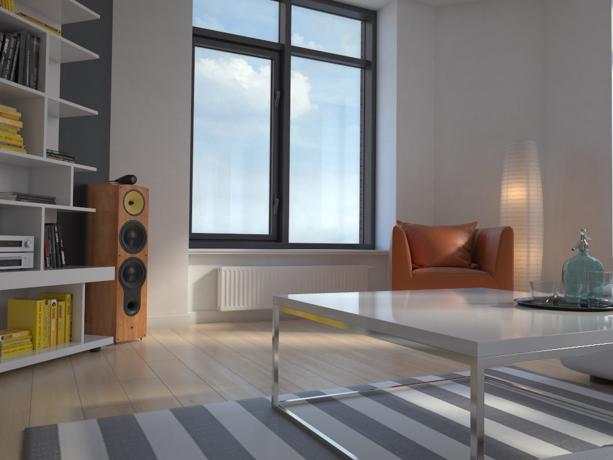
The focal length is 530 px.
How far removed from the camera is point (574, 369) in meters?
2.54

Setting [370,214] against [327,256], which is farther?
[370,214]

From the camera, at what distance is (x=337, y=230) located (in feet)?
17.2

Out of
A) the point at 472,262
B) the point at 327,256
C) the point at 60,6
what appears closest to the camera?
the point at 60,6

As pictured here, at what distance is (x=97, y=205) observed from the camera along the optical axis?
3.39 meters

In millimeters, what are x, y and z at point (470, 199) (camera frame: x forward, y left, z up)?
(5076, -1566, 289)

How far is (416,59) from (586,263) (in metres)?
3.78

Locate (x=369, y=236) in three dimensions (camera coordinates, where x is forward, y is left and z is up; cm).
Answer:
(527, -63, -7)

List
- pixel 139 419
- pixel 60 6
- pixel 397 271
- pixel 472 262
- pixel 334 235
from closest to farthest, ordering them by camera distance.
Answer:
pixel 139 419, pixel 60 6, pixel 397 271, pixel 472 262, pixel 334 235

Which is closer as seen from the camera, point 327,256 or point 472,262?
point 472,262

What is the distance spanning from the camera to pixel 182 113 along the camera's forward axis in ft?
13.5

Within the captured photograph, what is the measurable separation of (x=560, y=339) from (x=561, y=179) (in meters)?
3.95

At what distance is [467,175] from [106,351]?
11.7 ft

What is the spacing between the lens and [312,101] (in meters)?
5.14

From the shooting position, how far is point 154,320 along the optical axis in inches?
156

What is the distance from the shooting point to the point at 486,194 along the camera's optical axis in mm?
5032

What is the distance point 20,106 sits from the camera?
2.93m

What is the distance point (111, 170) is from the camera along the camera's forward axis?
152 inches

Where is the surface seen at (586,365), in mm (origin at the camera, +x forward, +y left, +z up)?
(2468, -1304, -630)

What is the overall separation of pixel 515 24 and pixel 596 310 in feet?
13.6

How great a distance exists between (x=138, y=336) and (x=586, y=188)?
3.76 metres

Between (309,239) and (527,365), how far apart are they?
258 centimetres

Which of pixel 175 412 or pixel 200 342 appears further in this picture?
pixel 200 342
